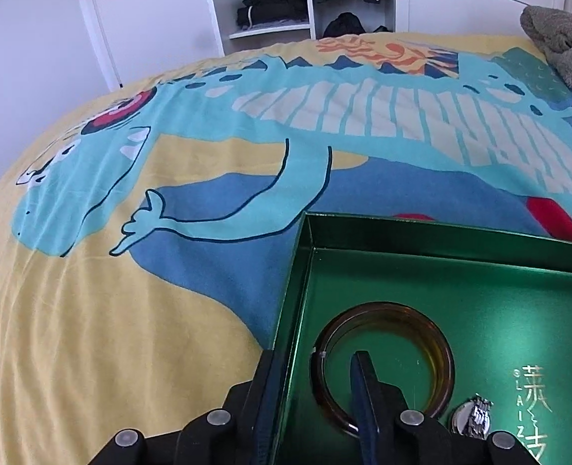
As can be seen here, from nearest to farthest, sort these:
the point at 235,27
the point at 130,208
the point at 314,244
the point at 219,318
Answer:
the point at 219,318, the point at 314,244, the point at 130,208, the point at 235,27

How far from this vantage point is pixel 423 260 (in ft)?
0.610

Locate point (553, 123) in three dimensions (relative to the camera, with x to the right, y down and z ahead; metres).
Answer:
(0.386, -0.185, 0.309)

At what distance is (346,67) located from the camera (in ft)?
1.554

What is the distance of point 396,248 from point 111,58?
238.7 centimetres

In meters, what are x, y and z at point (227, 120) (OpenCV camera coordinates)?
(-0.076, -0.145, 0.373)

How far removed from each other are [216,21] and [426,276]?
4.317 feet

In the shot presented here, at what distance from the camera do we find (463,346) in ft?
0.475

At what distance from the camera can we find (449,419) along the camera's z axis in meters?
0.118

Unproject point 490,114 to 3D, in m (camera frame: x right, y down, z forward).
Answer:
(0.254, -0.164, 0.313)

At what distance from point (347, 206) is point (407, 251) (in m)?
0.059

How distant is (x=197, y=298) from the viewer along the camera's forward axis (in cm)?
19.0

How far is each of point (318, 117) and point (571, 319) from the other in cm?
31.3

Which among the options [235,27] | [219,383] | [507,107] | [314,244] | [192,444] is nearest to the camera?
[192,444]

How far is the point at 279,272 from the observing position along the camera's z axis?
197 mm

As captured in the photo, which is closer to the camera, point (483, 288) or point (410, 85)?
point (483, 288)

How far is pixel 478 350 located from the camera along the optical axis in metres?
0.141

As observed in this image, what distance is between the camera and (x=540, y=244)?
152mm

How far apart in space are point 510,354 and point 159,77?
3.010ft

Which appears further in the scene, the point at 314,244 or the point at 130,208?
the point at 130,208

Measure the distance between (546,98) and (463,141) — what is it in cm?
33.7

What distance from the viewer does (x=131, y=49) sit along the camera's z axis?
64.87 inches

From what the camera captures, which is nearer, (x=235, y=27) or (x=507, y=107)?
(x=507, y=107)
